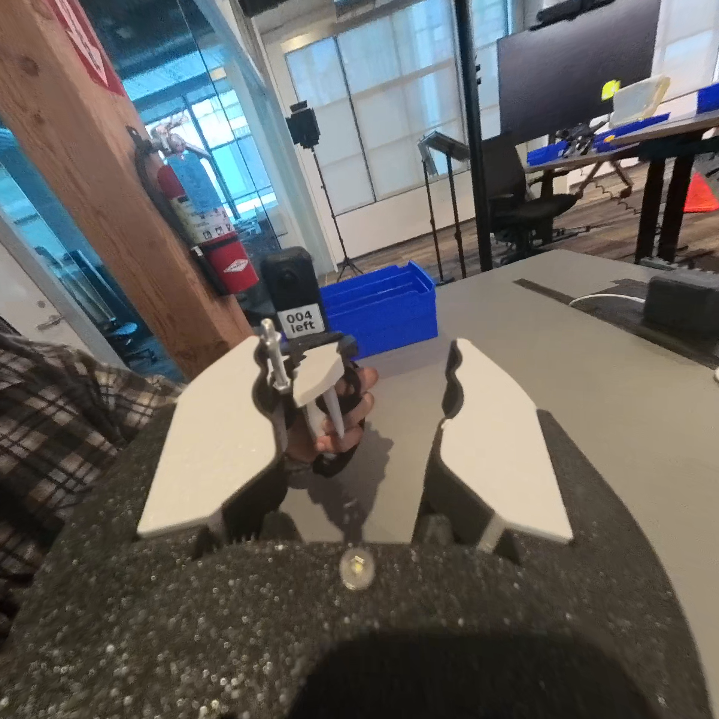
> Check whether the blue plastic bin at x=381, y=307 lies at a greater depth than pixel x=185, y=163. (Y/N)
N.
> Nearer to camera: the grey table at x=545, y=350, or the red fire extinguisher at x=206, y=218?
The grey table is closer.
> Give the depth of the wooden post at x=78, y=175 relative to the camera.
The wooden post at x=78, y=175 sits about 60.7cm away.
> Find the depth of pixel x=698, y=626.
The camera is 17.5cm from pixel x=698, y=626.
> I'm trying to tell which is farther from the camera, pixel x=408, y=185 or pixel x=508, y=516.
pixel x=408, y=185
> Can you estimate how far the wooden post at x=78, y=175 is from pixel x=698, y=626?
About 102.3cm, straight-line.
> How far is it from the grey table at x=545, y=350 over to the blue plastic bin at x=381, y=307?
It's about 25.3cm.
